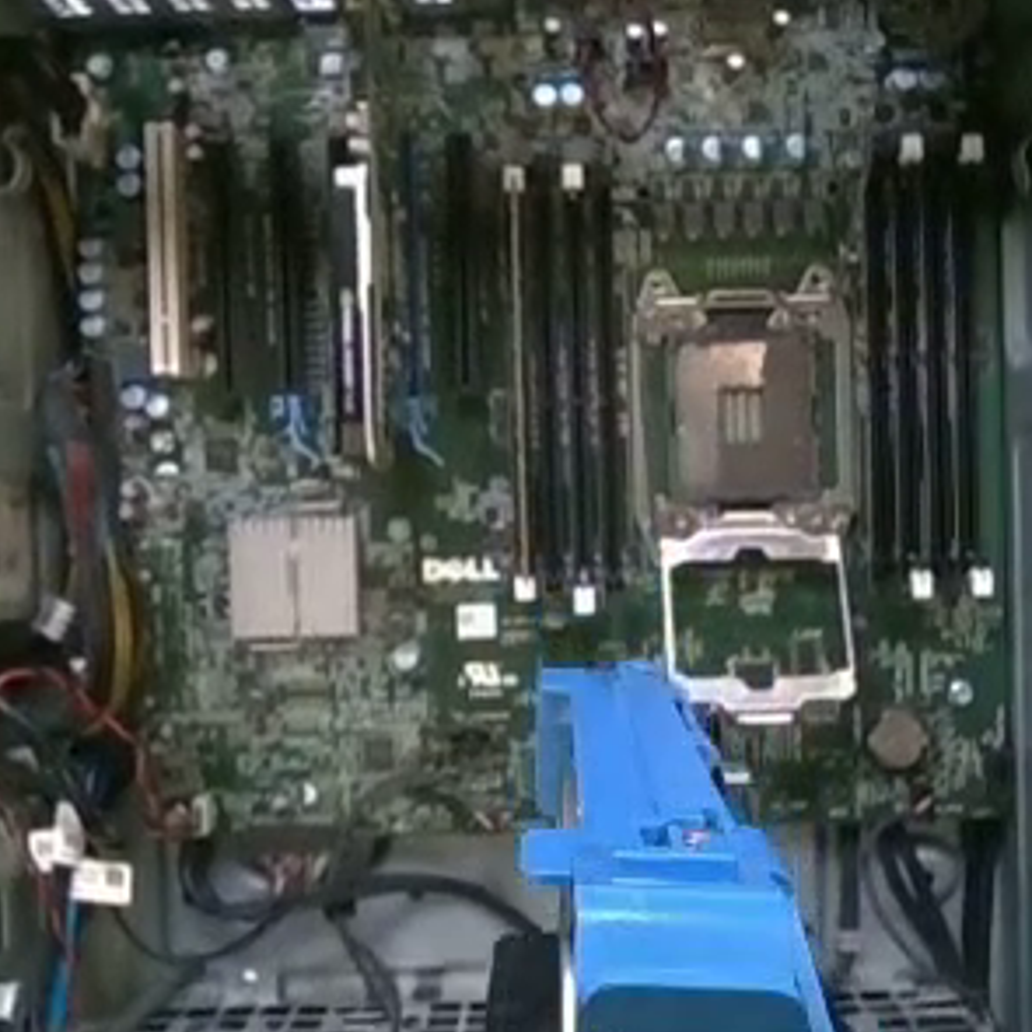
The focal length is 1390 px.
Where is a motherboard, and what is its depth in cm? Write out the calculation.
Location: (536, 337)
Opposite edges: (120, 425), (998, 400)
Size in pixels = sqrt((998 - 120)^2 + (425 - 400)^2) = 878 px
True size ≈ 31.4 cm
Distance = focal length * true size / size in pixels = 1390 * 31.4 / 878 = 49.7 cm
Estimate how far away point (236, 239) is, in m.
0.497
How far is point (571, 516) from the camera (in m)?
0.497
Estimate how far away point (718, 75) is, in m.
0.494
